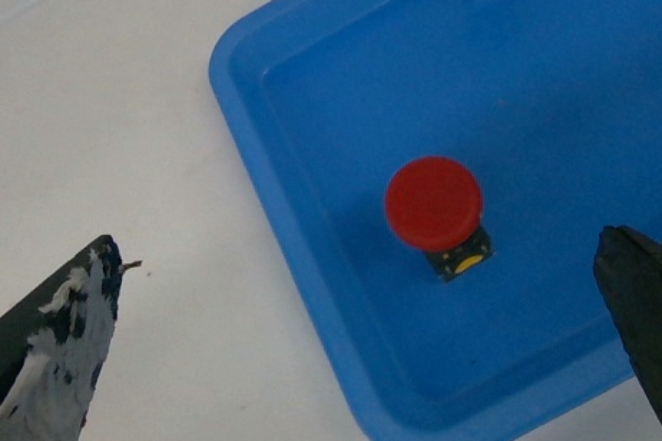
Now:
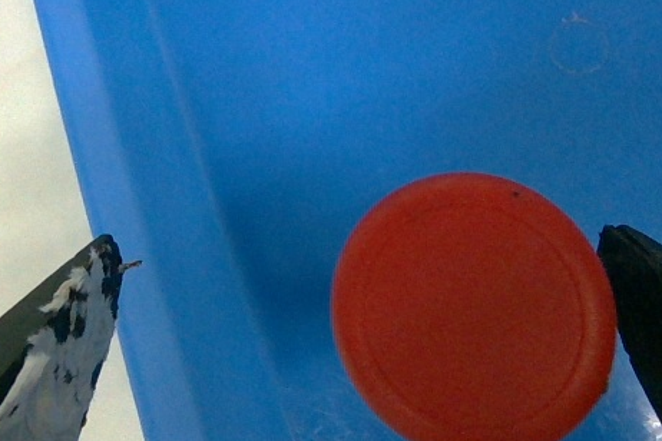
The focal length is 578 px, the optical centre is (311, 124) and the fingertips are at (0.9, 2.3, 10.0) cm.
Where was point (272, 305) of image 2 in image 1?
[366, 268]
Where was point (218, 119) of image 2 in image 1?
[322, 172]
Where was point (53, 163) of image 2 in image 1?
[237, 207]
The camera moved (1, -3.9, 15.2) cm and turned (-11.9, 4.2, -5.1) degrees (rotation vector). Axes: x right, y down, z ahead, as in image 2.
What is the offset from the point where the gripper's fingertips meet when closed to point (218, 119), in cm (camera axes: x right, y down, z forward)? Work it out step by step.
Match in image 1: (322, 172)
Lens distortion: small
Without the rotation = (322, 172) rotated by (11.9, -4.2, 5.1) degrees = (281, 50)
Disparity in y = 50 - 119 = -69 px
Pixels from centre = 50 - 124 = -74 px
Depth = (focal length × move down - pixels from centre × move ahead) / disparity = (578 × (-3.9) - (-74) × 15.2) / (-69) = (-2254.2 - (-1124.8)) / (-69) = -1129.4 / (-69) = 16.4 cm
Right of the camera = (x - centre x) × depth / focal length = (218 - 311) × 16.4 / 578 = -2.6 cm
Down from the camera = (y - centre y) × depth / focal length = (119 - 124) × 16.4 / 578 = -0.1 cm
Offset = (right, down, depth) - fingertips = (-2.6, -0.1, 16.4) - (0.9, 2.3, 10.0) = (-3.5, -2.4, 6.4) cm
Between the fingers? no
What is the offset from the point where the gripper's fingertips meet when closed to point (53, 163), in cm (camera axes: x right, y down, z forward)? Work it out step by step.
Match in image 1: (237, 207)
Lens distortion: small
Without the rotation = (237, 207) rotated by (11.9, -4.2, 5.1) degrees = (192, 78)
Disparity in x = 192 - 53 = 139 px
Pixels from centre = 192 - 311 = -119 px
Depth = (focal length × move right - pixels from centre × move ahead) / disparity = (578 × 1 - (-119) × 15.2) / 139 = (578 - (-1808.8)) / 139 = 2386.8 / 139 = 17.2 cm
Right of the camera = (x - centre x) × depth / focal length = (53 - 311) × 17.2 / 578 = -7.7 cm
Down from the camera = (y - centre y) × depth / focal length = (163 - 124) × 17.2 / 578 = 1.2 cm
Offset = (right, down, depth) - fingertips = (-7.7, 1.2, 17.2) - (0.9, 2.3, 10.0) = (-8.6, -1.1, 7.2) cm
Between the fingers? no
